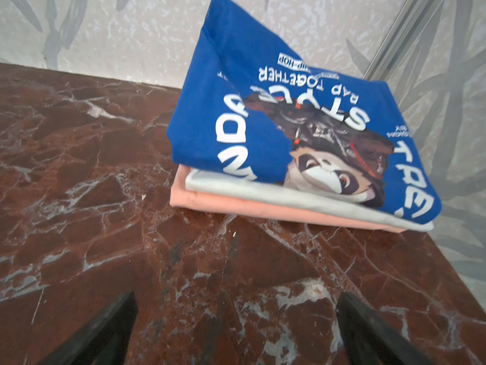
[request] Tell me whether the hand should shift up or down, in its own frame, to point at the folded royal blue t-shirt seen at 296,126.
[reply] You'd move up.
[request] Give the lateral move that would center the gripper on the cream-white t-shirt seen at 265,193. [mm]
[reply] It's 32 millimetres right.
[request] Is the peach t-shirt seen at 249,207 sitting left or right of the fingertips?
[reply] Right, I think.
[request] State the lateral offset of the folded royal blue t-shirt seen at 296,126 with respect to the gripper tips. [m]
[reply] 0.071 metres right or so.
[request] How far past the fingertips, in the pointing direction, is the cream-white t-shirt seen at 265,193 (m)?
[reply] 0.110 metres or so.
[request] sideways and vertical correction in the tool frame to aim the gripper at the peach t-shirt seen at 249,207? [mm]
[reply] It's 18 millimetres right and 26 millimetres down.
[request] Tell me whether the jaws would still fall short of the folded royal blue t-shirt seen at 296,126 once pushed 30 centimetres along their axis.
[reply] No
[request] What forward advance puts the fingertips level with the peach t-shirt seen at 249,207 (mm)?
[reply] About 114 millimetres, forward only.
